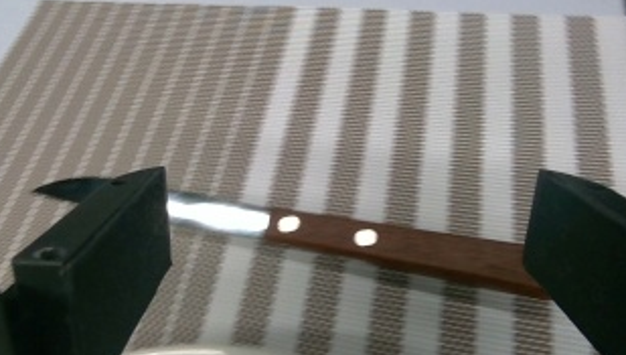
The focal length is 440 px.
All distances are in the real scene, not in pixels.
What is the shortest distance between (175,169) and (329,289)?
0.081 meters

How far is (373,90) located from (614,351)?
0.135m

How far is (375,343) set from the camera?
0.145 m

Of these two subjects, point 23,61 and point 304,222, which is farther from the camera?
point 23,61

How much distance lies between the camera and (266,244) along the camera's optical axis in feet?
0.539

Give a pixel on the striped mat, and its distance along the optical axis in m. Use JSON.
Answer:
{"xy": [442, 96], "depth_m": 0.184}

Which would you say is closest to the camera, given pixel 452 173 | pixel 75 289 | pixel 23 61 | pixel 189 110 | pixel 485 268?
pixel 75 289

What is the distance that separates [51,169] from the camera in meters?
0.191

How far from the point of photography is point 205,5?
0.225m

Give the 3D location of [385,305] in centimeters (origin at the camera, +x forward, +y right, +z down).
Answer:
(15.0, 2.4, 4.3)

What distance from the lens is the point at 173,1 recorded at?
230mm

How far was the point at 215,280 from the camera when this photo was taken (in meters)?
0.161

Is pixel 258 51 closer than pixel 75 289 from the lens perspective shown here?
No

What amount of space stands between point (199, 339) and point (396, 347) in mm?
66

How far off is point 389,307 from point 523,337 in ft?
0.137

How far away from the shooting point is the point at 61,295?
60 millimetres

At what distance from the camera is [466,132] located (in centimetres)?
17.5

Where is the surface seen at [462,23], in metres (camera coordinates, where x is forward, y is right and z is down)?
(0.200, 0.069, -0.071)
